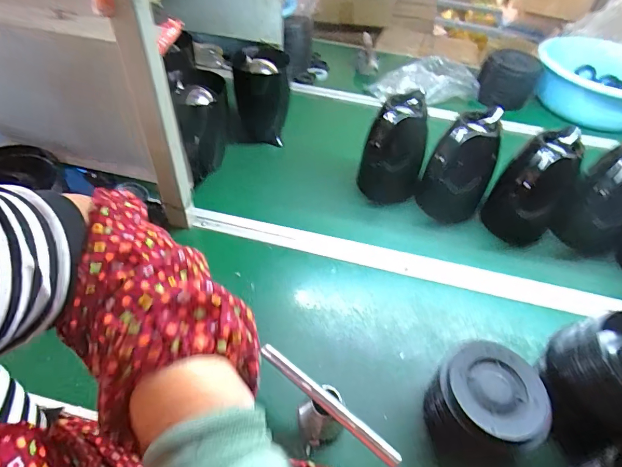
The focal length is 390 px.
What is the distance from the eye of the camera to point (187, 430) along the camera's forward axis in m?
0.216

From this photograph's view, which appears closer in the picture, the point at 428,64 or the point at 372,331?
the point at 372,331

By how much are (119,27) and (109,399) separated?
442 millimetres

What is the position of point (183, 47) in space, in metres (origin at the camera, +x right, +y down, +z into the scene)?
(-0.308, -0.449, 0.912)

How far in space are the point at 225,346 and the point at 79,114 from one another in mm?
570

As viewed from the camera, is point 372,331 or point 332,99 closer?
point 372,331

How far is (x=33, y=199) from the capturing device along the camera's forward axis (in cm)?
27.5

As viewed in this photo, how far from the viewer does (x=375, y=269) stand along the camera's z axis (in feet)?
2.289

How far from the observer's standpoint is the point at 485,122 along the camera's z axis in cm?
70.6

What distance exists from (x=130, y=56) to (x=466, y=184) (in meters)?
0.645

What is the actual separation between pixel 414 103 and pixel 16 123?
716mm

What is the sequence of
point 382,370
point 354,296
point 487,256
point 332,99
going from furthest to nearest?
point 332,99 > point 487,256 > point 354,296 > point 382,370

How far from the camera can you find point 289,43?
100.6cm

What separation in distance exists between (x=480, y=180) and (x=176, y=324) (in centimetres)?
70.2

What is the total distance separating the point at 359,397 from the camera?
0.567 metres

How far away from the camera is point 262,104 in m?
0.844

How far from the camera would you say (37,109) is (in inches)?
25.72

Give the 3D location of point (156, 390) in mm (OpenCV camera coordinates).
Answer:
(-91, 92, 237)

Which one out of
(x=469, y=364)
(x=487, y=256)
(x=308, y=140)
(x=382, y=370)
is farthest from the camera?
(x=308, y=140)

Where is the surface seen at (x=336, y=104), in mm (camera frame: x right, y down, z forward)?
(71, -357, 1047)

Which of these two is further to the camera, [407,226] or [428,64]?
[428,64]

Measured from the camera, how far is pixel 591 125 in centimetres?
107.4

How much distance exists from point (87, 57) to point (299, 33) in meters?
0.738
